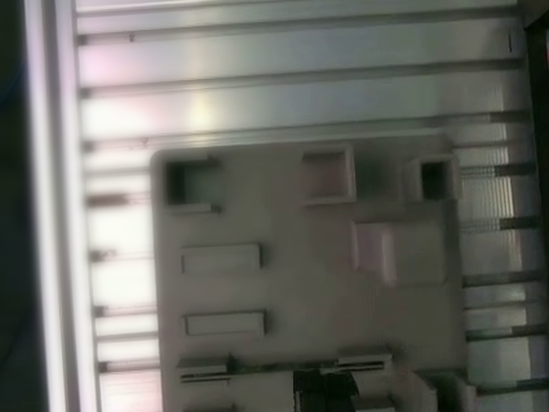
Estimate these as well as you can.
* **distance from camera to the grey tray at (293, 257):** 14.3 inches
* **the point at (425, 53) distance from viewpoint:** 14.7 inches
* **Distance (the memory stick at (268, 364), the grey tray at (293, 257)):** 3.0 inches
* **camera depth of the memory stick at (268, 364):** 14.2 inches
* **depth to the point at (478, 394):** 14.4 inches
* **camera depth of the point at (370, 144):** 14.4 inches
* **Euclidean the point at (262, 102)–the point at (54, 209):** 6.7 inches
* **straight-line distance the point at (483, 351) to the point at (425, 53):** 8.8 inches
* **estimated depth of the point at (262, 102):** 14.7 inches
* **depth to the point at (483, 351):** 14.5 inches
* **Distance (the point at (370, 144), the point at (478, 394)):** 7.8 inches
